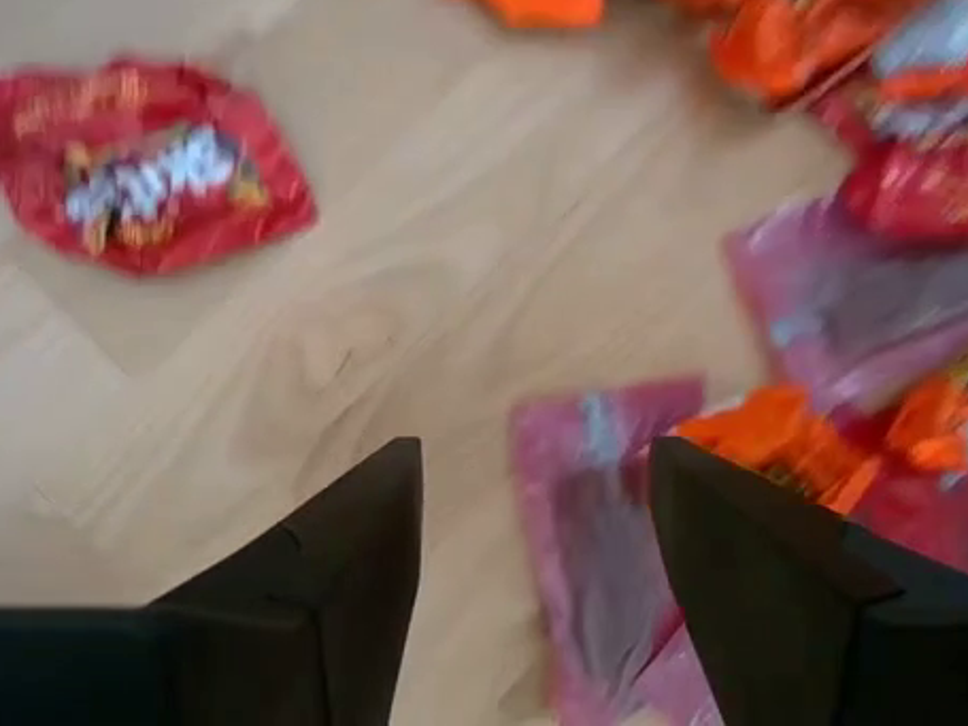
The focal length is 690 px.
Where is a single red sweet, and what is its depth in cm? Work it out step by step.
Location: (135, 162)
Edges: (113, 61), (141, 274)
Apparent size = sqrt((141 - 113)^2 + (274 - 61)^2) = 215 px
Physical size ≈ 5.5 cm
Depth = focal length * physical size / apparent size = 690 * 5.5 / 215 = 17.7 cm
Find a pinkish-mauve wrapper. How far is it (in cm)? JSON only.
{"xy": [586, 535], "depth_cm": 20.9}
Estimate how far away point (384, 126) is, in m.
0.20
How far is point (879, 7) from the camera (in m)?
0.19
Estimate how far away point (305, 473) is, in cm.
20.0
